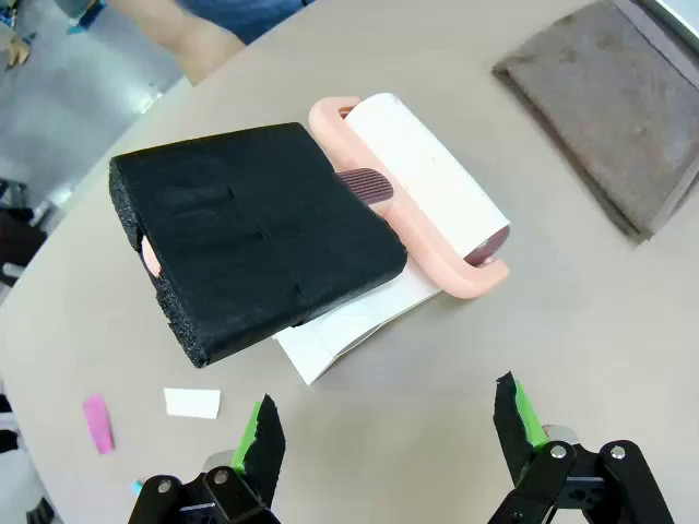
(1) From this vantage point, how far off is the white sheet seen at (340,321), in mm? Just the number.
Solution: 158
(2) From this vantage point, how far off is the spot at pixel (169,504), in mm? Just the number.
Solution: 75
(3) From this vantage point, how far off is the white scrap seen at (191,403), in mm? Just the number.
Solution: 254
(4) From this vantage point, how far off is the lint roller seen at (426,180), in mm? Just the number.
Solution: 184
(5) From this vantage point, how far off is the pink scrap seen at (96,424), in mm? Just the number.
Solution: 267
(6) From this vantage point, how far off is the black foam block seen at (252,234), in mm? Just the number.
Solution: 120
